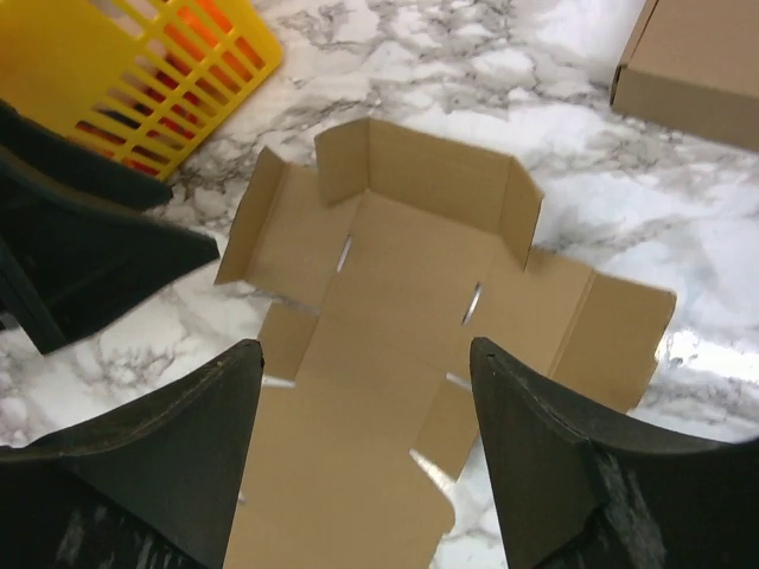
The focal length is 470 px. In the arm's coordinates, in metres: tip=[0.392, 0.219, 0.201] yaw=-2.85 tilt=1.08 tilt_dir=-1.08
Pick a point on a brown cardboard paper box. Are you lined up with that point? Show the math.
Brown cardboard paper box: pixel (401, 243)
Where the gripper would land, going straight down: (468, 358)
Offset right in the image ~ -0.045 m
Offset up in the image ~ 0.084 m
Image right, in the arm's axes = (cos(yaw), sin(yaw)) = (cos(-2.85), sin(-2.85)) = (-0.958, -0.287)
Image up, in the arm's axes = (-sin(yaw), cos(yaw)) = (0.287, -0.958)
Move = offset right * image right + offset up * image up = -0.045 * (-0.958, -0.287) + 0.084 * (0.287, -0.958) = (0.067, -0.068) m
New position = tip + move = (0.392, 0.219) + (0.067, -0.068) = (0.459, 0.151) m
Length of the move = sqrt(0.067**2 + (-0.068)**2) = 0.095 m
Lined up (within 0.02 m)? 0.095 >= 0.02, so no
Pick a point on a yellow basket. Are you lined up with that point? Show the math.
Yellow basket: pixel (135, 80)
Where the gripper would land, going straight down: (468, 358)
Offset right in the image ~ -0.205 m
Offset up in the image ~ 0.196 m
Image right, in the arm's axes = (cos(yaw), sin(yaw)) = (cos(-2.85), sin(-2.85)) = (-0.958, -0.287)
Image up, in the arm's axes = (-sin(yaw), cos(yaw)) = (0.287, -0.958)
Move = offset right * image right + offset up * image up = -0.205 * (-0.958, -0.287) + 0.196 * (0.287, -0.958) = (0.253, -0.129) m
New position = tip + move = (0.392, 0.219) + (0.253, -0.129) = (0.645, 0.090) m
Length of the move = sqrt(0.253**2 + (-0.129)**2) = 0.284 m
Lined up (within 0.02 m)? 0.284 >= 0.02, so no
